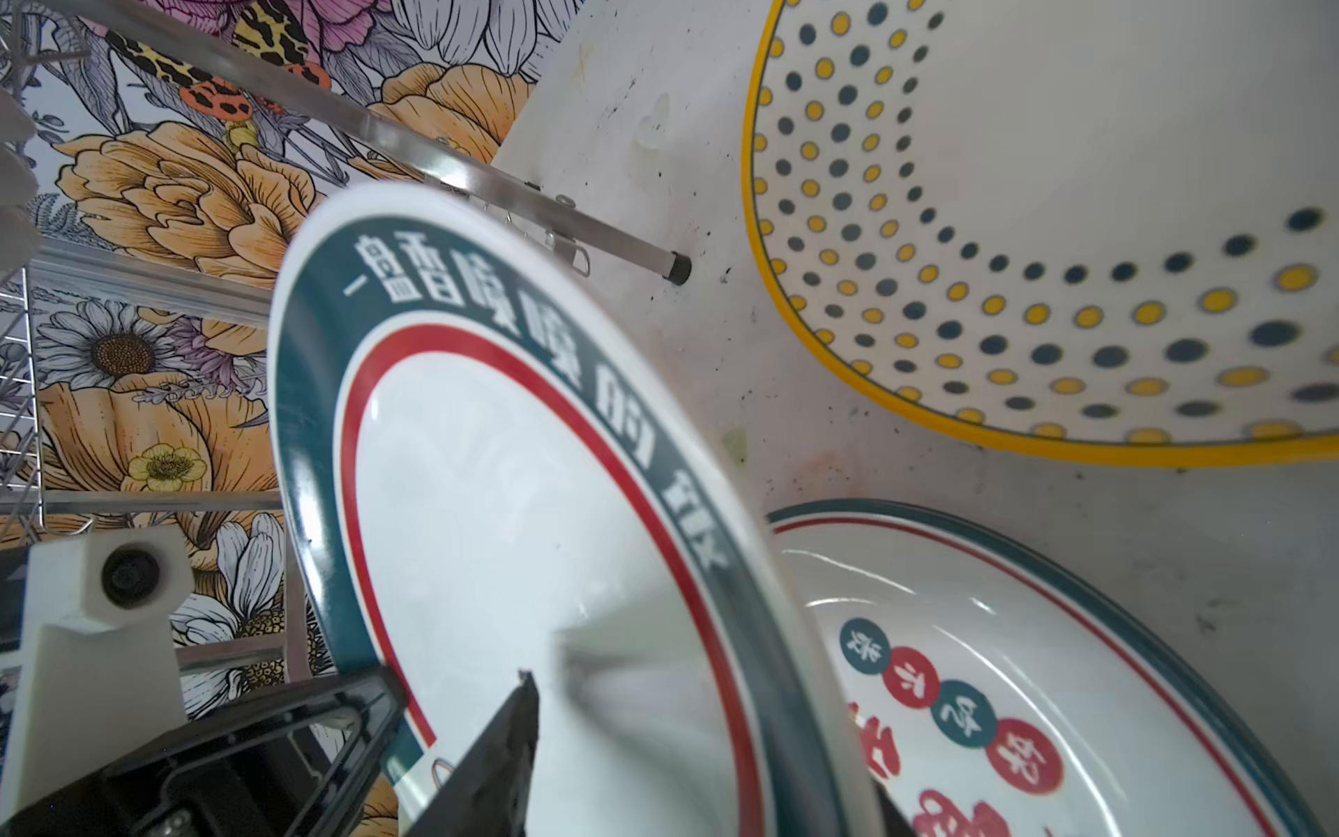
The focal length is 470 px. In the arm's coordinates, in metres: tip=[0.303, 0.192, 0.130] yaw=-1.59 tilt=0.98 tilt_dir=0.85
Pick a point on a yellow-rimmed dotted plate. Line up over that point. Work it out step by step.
Yellow-rimmed dotted plate: pixel (1043, 184)
Going straight down, the gripper lands at: (892, 615)
Error right in the image: about 0.050 m
Error up in the image: about 0.126 m
Image right, in the arm's axes = (cos(yaw), sin(yaw)) = (cos(-1.59), sin(-1.59)) = (-0.019, -1.000)
Image up, in the arm's axes = (-sin(yaw), cos(yaw)) = (1.000, -0.019)
Move = error right * image right + error up * image up = 0.050 * (-0.019, -1.000) + 0.126 * (1.000, -0.019) = (0.125, -0.052) m
New position = tip + move = (0.303, 0.192) + (0.125, -0.052) = (0.428, 0.140) m
Distance to move = sqrt(0.125^2 + (-0.052)^2) = 0.135 m
Lined up before the move (within 0.02 m)? 0.135 >= 0.02, so no
